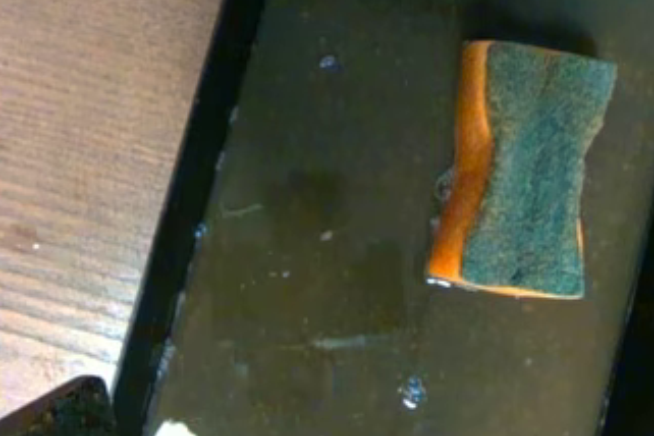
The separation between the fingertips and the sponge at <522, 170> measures 148mm.
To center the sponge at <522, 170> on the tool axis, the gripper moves 42mm right and 27mm down.
